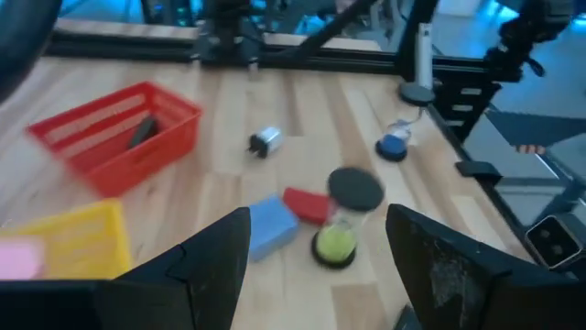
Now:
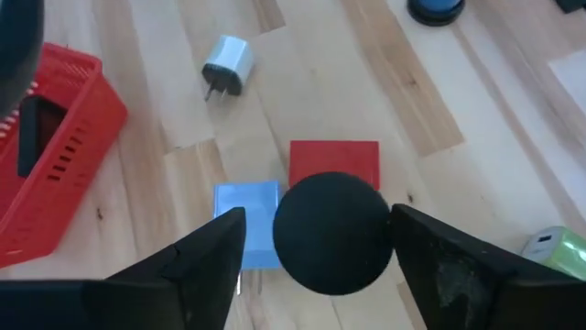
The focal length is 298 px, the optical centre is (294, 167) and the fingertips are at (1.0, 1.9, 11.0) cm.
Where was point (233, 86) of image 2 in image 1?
[263, 151]
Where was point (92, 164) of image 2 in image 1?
[160, 164]
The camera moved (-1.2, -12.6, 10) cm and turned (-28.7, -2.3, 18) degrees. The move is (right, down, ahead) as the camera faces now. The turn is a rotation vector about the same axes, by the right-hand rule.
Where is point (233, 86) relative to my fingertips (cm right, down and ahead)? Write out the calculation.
In image 1: (263, 151)
Lens distortion: small
Without the rotation = (263, 151) rotated by (28.7, 2.3, -18) degrees = (241, -3)
Disparity in y = -3 - 86 = -89 px
Pixels from centre = -3 - 167 = -170 px
Depth = (focal length * move down - pixels from centre * move ahead) / disparity = (298 * (-12.6) - (-170) * 10) / (-89) = (-3754.8 - (-1700)) / (-89) = -2054.8 / (-89) = 23.1 cm
Right of the camera = (x - centre x) * depth / focal length = (233 - 294) * 23.1 / 298 = -4.7 cm
Down from the camera = (y - centre y) * depth / focal length = (86 - 167) * 23.1 / 298 = -6.3 cm
Offset = (right, down, depth) - fingertips = (-4.7, -6.3, 23.1) - (1.0, 1.9, 11.0) = (-5.7, -8.2, 12.1) cm
If I closed now, would that point be between the fingertips? no
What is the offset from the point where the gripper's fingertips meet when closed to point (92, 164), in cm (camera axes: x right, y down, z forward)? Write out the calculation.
In image 1: (160, 164)
Lens distortion: small
Without the rotation = (160, 164) rotated by (28.7, 2.3, -18) degrees = (143, 52)
Disparity in y = 52 - 164 = -112 px
Pixels from centre = 52 - 167 = -115 px
Depth = (focal length * move down - pixels from centre * move ahead) / disparity = (298 * (-12.6) - (-115) * 10) / (-112) = (-3754.8 - (-1150)) / (-112) = -2604.8 / (-112) = 23.3 cm
Right of the camera ~ -16.0 cm
Down from the camera ~ -0.3 cm
Offset = (right, down, depth) - fingertips = (-16.0, -0.3, 23.3) - (1.0, 1.9, 11.0) = (-17.0, -2.2, 12.3) cm
If I closed now, would that point be between the fingertips? no
